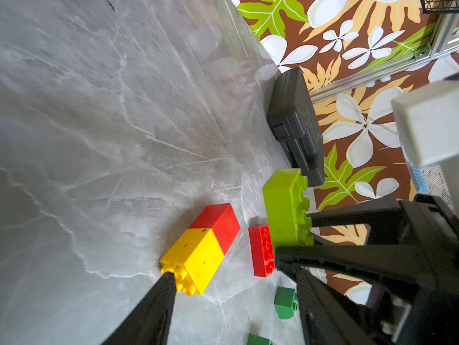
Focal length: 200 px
which way should the gripper go, right or left, to give the lime-green long brick at x=287, y=205 more room?
A: right
B: left
B
to line up with the yellow brick at x=194, y=258, should the gripper go left or right?
A: left
B: right
A
Moving the yellow brick at x=194, y=258 toward the lime-green long brick at x=287, y=205: up or down, as seen in the picture?
A: down
B: up
B
